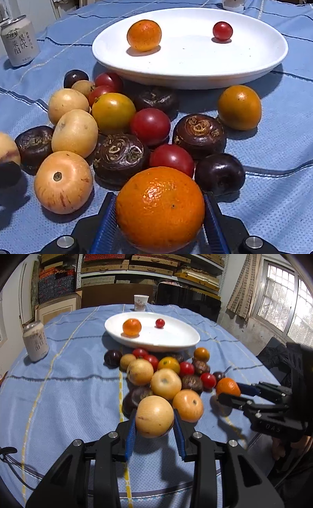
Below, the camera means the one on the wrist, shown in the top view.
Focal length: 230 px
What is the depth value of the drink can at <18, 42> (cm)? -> 34.9cm
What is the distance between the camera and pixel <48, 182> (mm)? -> 138mm
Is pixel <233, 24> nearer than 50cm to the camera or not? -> yep
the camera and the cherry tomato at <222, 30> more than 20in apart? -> nope
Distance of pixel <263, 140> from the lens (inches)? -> 7.1in
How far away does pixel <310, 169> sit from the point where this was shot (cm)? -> 14.8cm
